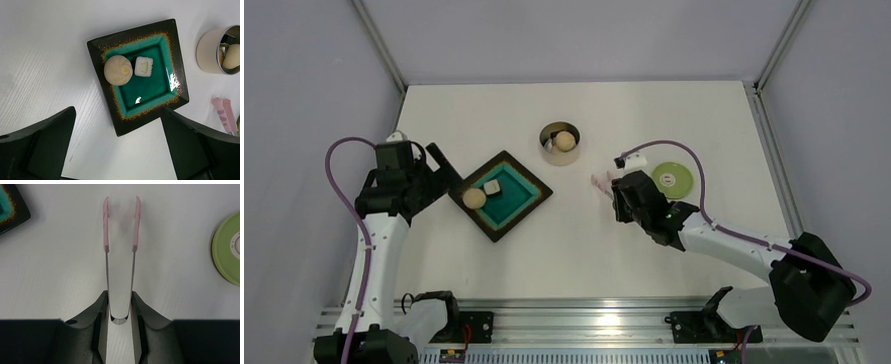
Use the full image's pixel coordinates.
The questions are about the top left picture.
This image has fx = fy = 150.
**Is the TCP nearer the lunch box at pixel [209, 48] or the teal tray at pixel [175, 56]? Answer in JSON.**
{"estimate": "teal tray"}

